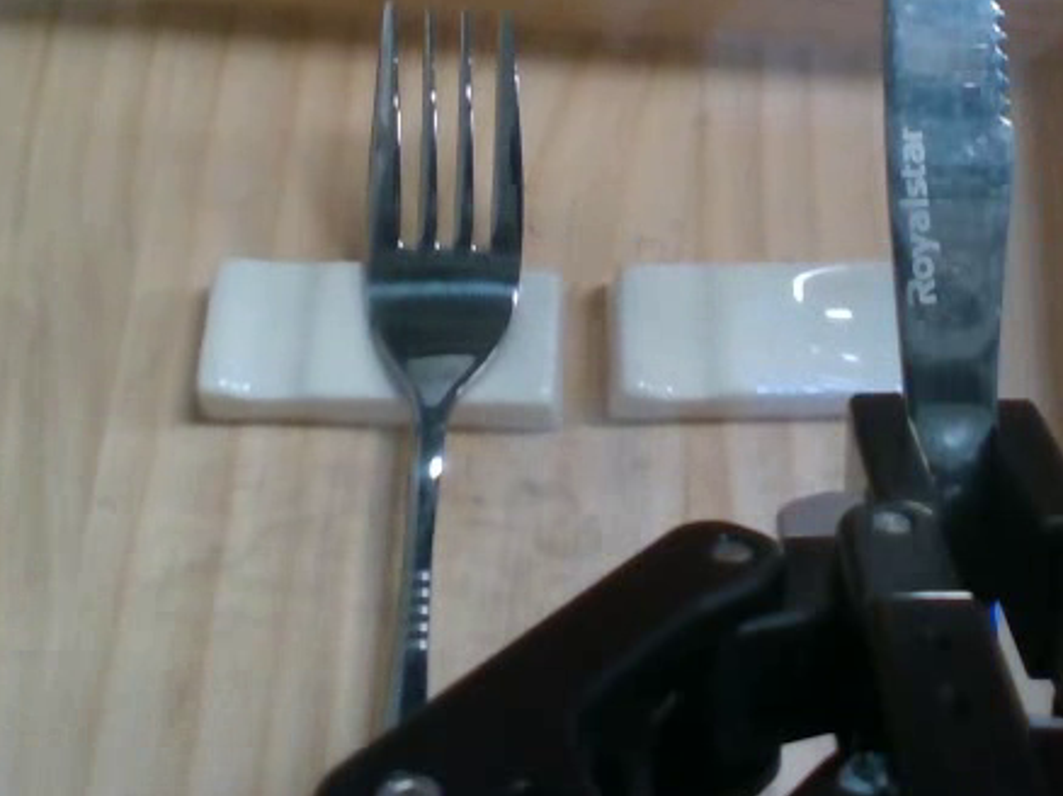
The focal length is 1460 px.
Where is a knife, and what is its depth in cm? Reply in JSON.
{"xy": [947, 66], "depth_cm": 17.8}
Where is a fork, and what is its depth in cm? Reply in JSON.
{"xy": [440, 297], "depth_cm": 30.7}
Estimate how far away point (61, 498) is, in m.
0.31
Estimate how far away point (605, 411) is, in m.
0.32
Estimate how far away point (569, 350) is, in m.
0.33
